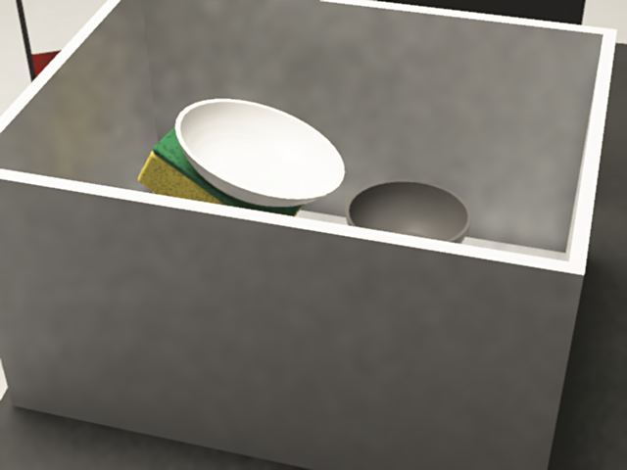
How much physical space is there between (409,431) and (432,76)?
0.312 metres

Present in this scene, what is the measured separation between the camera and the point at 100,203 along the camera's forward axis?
0.694 metres

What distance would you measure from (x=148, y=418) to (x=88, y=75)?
270mm

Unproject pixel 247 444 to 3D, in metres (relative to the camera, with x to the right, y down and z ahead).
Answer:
(-0.048, 0.151, 0.800)

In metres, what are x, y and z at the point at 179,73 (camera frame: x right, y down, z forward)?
(-0.118, -0.142, 0.978)

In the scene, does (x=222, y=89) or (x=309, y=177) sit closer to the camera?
(x=309, y=177)

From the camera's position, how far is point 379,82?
3.044 feet

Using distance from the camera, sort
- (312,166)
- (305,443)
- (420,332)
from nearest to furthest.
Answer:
(420,332)
(305,443)
(312,166)

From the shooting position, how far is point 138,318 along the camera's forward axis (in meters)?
0.750

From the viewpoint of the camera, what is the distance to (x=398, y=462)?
0.768m

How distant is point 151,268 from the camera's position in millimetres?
718

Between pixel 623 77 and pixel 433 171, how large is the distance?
370 millimetres

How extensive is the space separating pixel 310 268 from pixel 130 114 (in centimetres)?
34.3

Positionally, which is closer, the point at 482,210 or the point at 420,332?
the point at 420,332

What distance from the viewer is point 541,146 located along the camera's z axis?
923mm

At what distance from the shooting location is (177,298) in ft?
2.387

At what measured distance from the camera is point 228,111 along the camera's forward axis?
2.779 ft
